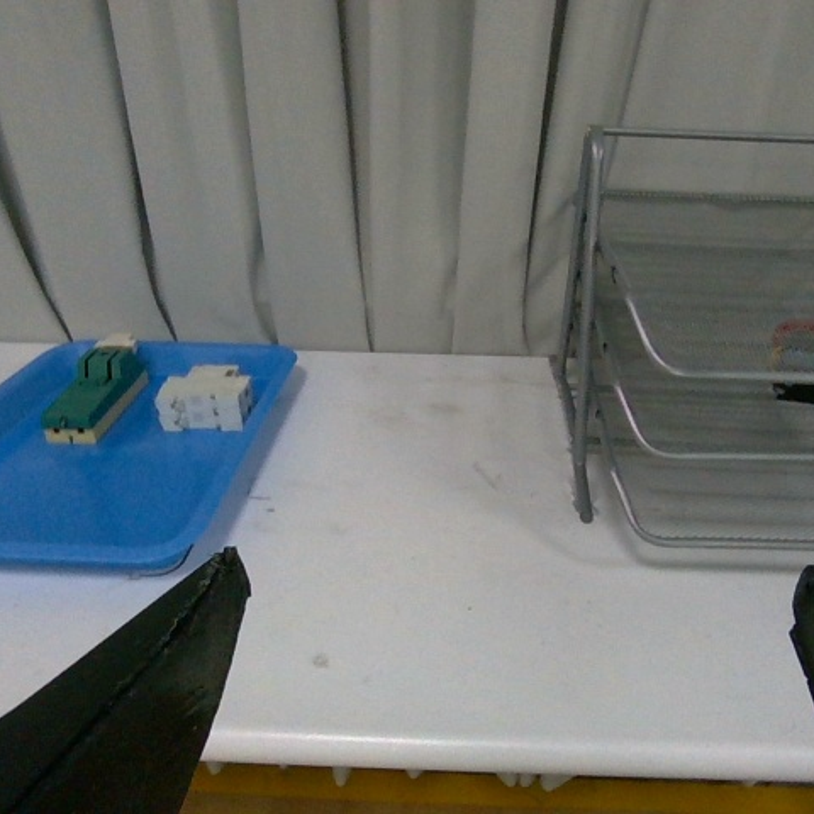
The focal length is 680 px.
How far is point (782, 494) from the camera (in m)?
0.546
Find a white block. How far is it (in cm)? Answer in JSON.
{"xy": [206, 402], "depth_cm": 60.5}
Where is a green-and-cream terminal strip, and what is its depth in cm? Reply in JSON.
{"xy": [94, 390], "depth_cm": 62.6}
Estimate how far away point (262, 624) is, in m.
0.425
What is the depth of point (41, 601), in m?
0.441
